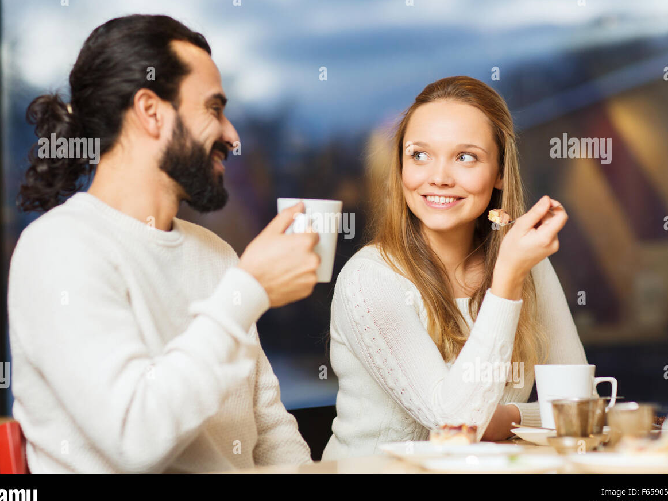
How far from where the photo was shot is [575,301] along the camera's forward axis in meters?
4.83

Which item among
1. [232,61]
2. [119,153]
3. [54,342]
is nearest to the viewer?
[54,342]

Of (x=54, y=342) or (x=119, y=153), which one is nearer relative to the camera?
(x=54, y=342)

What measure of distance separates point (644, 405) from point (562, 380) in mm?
249

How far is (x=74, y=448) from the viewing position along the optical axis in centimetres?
116

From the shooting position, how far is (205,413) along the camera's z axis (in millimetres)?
1043

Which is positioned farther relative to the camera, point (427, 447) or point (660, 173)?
point (660, 173)

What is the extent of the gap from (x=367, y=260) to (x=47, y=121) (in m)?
0.77

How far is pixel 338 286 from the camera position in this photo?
5.79ft

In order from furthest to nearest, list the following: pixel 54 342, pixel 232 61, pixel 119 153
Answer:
pixel 232 61 > pixel 119 153 > pixel 54 342

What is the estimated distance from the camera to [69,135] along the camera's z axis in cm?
142

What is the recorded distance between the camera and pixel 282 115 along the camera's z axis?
485 centimetres

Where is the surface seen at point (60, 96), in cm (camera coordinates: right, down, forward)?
(-53, -30, 146)

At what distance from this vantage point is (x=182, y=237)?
142 cm

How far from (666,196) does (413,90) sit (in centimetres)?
173

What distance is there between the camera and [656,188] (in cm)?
476

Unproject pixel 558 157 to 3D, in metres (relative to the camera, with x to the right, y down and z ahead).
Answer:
(1.47, -0.61, 4.94)

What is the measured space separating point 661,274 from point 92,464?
431cm

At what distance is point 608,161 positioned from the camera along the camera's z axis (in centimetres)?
497

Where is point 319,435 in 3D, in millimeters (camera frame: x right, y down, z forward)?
(-40, 510, 2066)

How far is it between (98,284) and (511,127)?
1214 millimetres

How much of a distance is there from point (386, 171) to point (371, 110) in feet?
9.55

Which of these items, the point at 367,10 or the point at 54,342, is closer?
the point at 54,342
